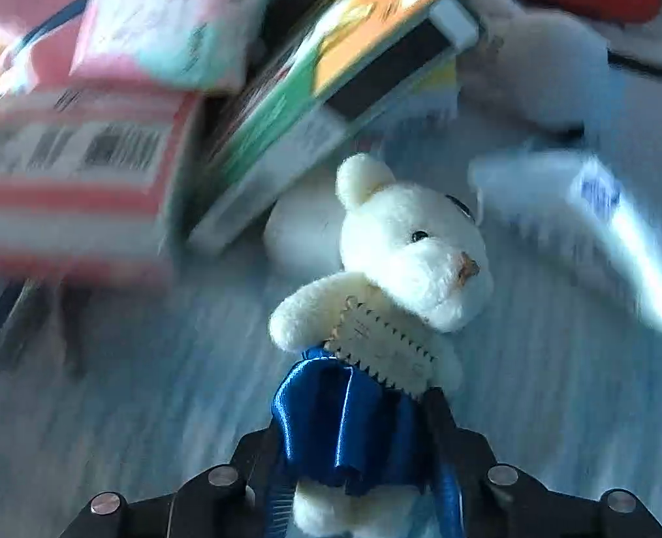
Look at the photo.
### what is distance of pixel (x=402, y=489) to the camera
9.7 cm

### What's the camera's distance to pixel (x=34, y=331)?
16.9 cm

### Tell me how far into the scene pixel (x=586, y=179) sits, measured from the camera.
11.8 cm

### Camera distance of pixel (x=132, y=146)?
13.8 cm

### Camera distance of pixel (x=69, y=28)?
14.8 cm

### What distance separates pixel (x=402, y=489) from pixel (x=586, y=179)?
11.7 cm

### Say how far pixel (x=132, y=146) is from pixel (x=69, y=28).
9.9 cm

